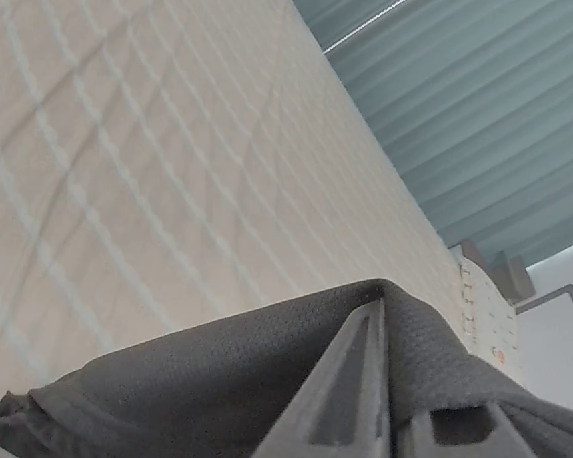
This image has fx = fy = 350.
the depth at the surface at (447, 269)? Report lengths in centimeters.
139.7cm

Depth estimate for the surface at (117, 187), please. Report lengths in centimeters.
45.8cm

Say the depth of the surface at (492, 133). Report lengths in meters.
1.487m

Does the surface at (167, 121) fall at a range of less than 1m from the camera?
Yes

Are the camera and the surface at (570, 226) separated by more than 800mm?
Yes

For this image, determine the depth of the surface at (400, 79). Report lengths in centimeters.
153.9cm

